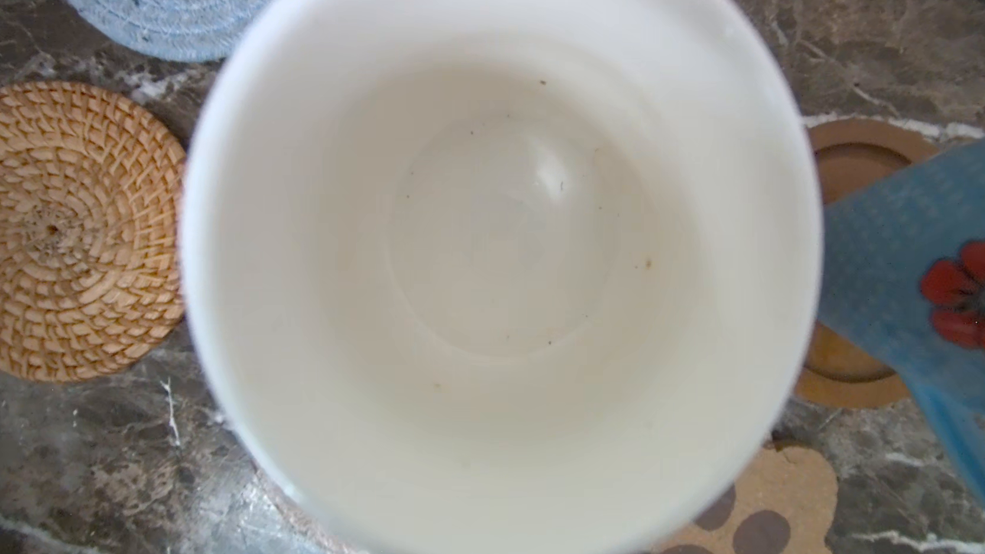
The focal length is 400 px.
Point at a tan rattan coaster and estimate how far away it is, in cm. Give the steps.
Position in the image: (72, 164)
Edge pixels: (71, 83), (71, 380)
Apparent span = 380 - 83 = 297 px
Physical span ≈ 10.5 cm
Distance = focal length × physical span / apparent span = 400 × 10.5 / 297 = 14.1 cm
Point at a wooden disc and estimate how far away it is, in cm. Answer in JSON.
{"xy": [864, 149], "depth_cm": 16.2}
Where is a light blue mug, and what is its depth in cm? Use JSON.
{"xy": [959, 269], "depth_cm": 9.2}
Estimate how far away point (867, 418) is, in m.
0.17
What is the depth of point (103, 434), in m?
0.16
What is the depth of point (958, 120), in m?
0.17
